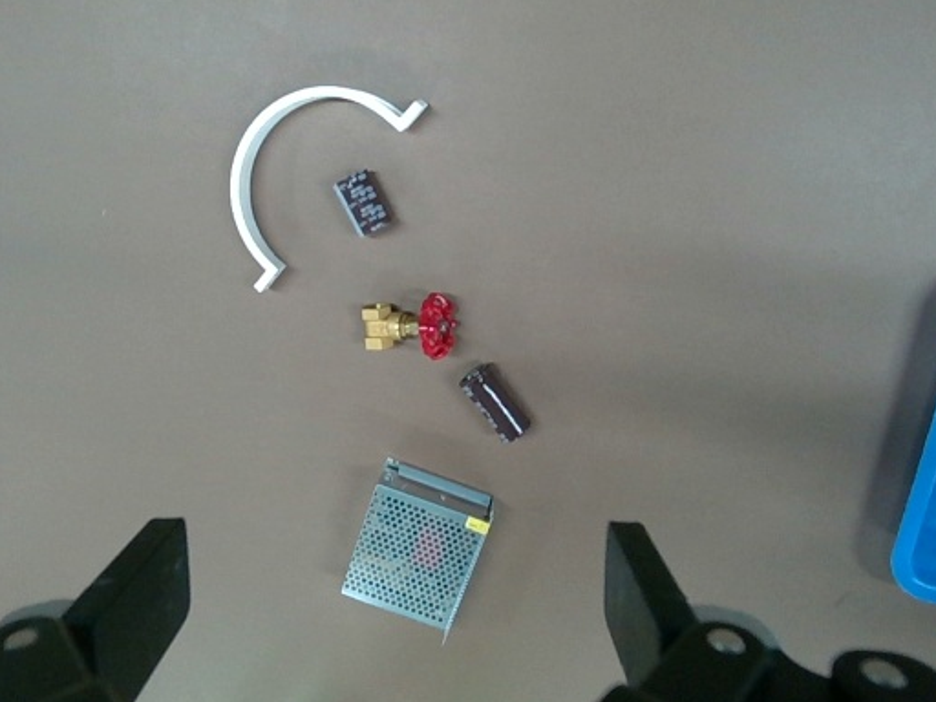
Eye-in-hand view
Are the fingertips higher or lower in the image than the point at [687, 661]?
higher

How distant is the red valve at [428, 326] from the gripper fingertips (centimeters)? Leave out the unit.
37.7

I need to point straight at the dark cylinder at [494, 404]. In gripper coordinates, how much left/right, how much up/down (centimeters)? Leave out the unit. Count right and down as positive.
[+5.3, +6.4]

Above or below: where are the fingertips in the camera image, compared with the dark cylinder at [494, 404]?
below

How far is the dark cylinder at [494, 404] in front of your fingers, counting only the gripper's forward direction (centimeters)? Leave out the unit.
40.3

